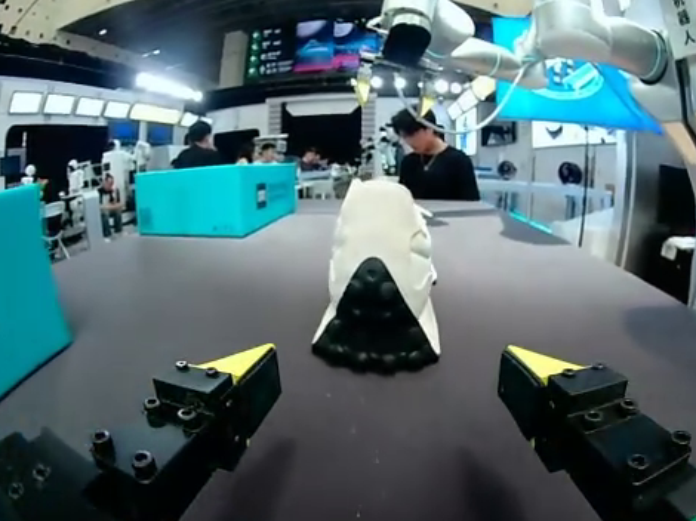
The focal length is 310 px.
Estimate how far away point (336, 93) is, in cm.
552.2
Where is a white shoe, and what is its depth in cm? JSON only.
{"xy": [376, 270], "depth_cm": 18.2}
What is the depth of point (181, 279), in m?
0.33
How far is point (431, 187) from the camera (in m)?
1.56
